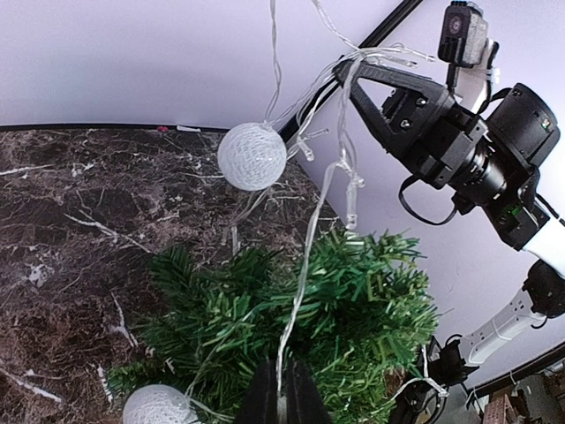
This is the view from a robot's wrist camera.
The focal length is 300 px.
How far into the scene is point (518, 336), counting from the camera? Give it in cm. It's 59.9 centimeters away.
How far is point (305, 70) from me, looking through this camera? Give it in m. Close to 0.731 meters.
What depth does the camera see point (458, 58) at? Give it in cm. Roughly 17.9 centimeters from the viewpoint.
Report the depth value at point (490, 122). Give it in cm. It's roughly 21.9 centimeters from the lens.
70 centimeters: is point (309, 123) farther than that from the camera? yes
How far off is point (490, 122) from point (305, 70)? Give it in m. That's roughly 0.600 meters.
